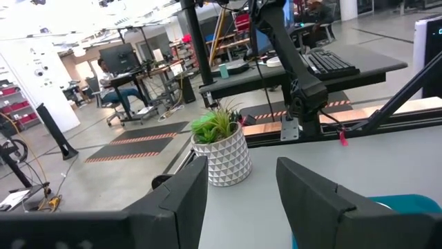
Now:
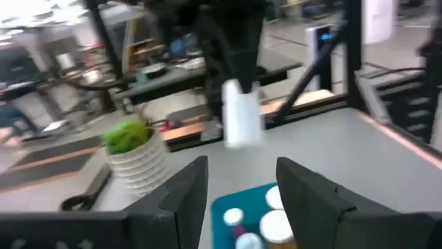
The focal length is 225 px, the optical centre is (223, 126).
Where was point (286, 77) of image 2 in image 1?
[384, 80]
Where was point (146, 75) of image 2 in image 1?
[229, 71]
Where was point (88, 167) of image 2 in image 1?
[167, 149]
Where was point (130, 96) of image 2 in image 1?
[212, 90]
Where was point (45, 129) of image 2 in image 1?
[137, 113]
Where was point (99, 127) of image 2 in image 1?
[179, 115]
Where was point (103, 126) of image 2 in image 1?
[183, 114]
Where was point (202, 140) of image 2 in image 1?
[281, 139]
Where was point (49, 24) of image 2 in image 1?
[148, 23]
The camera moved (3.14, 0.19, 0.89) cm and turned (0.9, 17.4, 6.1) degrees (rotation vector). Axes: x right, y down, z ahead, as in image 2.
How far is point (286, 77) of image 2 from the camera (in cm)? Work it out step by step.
Match in image 1: (384, 80)
Lens distortion: small
Without the rotation = (384, 80) rotated by (-0.9, -17.4, -6.1) degrees = (292, 79)
Shift in x = 292 − 286 = 6 px, too small to triangulate
Estimated depth ≈ 93.0 cm
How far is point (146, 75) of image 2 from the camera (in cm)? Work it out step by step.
Match in image 1: (229, 71)
Lens distortion: small
Without the rotation = (229, 71) rotated by (-0.9, -17.4, -6.1) degrees = (153, 76)
Shift in x = 153 − 146 = 7 px, too small to triangulate
Estimated depth ≈ 95.6 cm
